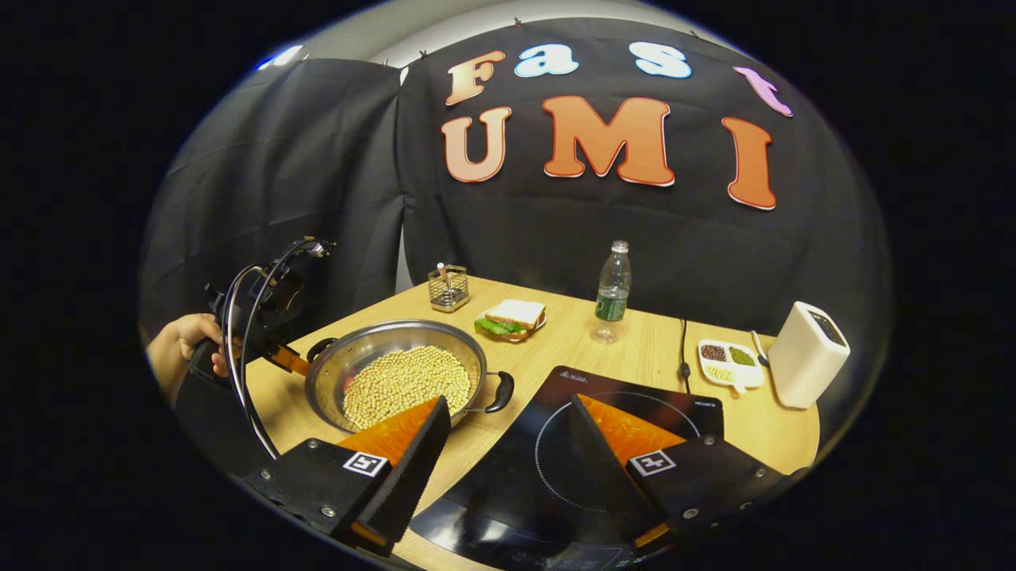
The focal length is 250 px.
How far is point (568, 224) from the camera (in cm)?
63.9
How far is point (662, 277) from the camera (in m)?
0.57
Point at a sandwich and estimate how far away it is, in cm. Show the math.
Position in the image: (513, 318)
Edge pixels: (482, 316), (539, 322)
Apparent size = √((539 − 482)² + (322 − 316)²) = 57 px
Physical size ≈ 11.7 cm
Distance = focal length × physical size / apparent size = 250 × 11.7 / 57 = 51.3 cm
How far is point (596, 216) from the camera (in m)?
0.59
